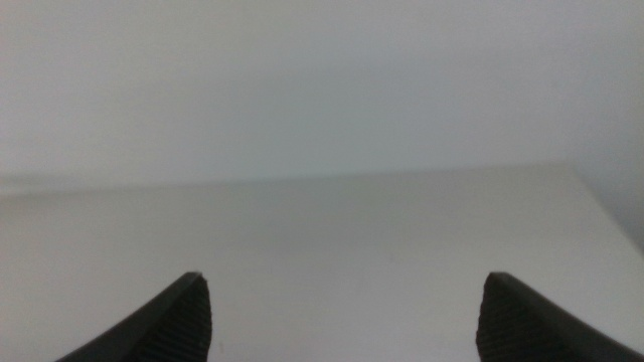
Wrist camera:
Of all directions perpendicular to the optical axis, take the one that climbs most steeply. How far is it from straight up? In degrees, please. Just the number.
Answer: 25
